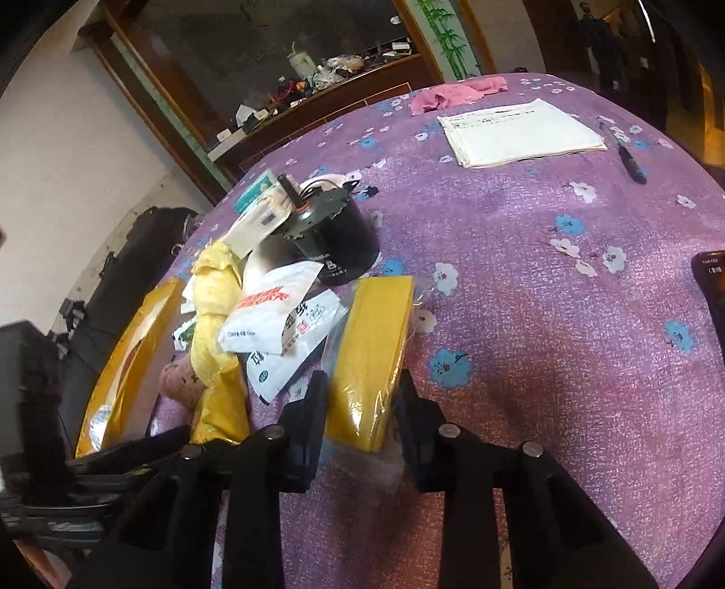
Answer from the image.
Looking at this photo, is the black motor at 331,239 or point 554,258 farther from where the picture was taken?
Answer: The black motor at 331,239, I'd say.
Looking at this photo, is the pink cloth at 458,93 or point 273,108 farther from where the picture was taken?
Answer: Point 273,108, I'd say.
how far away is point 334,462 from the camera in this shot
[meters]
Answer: Roughly 0.13 m.
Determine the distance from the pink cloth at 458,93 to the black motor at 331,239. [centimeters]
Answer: 43 cm
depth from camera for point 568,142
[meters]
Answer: Somewhere near 0.19 m.
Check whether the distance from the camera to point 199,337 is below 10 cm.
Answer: No.
